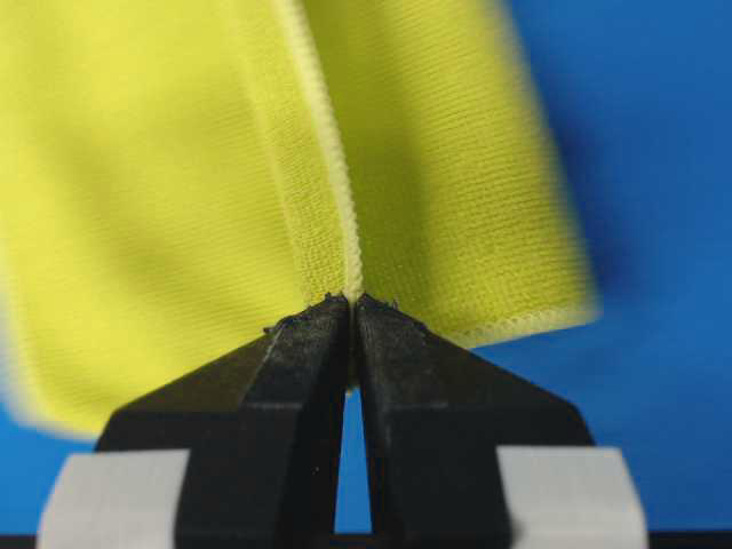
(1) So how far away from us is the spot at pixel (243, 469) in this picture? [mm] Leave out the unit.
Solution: 77
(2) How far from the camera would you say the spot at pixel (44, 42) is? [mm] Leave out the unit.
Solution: 232
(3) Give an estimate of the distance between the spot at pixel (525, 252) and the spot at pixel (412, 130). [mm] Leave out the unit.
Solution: 45
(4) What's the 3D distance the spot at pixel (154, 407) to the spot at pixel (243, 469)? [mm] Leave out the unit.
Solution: 14
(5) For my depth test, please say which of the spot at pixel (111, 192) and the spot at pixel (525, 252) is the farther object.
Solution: spot at pixel (111, 192)
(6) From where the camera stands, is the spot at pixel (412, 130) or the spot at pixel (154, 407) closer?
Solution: spot at pixel (154, 407)
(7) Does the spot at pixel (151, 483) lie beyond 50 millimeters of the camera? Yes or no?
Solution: yes
